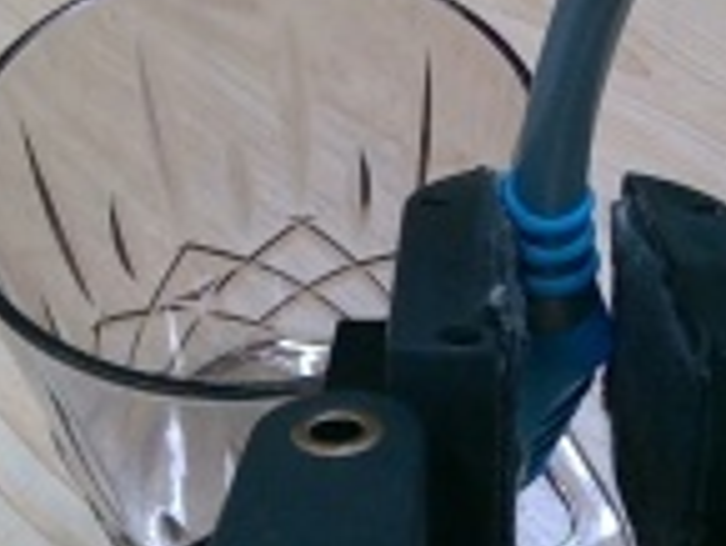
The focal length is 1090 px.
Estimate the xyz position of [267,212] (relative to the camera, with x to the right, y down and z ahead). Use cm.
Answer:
(-1.7, -1.1, 20.7)

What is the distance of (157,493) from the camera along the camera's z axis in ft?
0.457

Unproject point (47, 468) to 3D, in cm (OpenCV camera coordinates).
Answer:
(-6.2, 3.9, 22.7)

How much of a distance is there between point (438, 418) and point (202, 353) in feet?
0.530

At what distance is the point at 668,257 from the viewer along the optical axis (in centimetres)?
8.7

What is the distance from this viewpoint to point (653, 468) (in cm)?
8.7

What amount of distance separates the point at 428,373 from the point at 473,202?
0.025 meters

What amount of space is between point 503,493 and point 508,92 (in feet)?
0.252

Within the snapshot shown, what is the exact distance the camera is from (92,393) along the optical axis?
12.4 cm

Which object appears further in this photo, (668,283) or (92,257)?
(92,257)

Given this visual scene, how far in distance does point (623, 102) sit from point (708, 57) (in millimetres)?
33

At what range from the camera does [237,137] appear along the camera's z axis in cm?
19.0

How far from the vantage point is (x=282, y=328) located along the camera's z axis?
236mm

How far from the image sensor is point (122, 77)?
0.168 metres

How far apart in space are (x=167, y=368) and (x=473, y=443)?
0.526 ft

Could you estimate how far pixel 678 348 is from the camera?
80 millimetres

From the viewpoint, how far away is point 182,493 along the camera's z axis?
0.456 feet

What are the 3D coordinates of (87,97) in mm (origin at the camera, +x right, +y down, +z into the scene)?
(-40, -26, 165)

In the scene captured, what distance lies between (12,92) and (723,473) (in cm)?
11.2
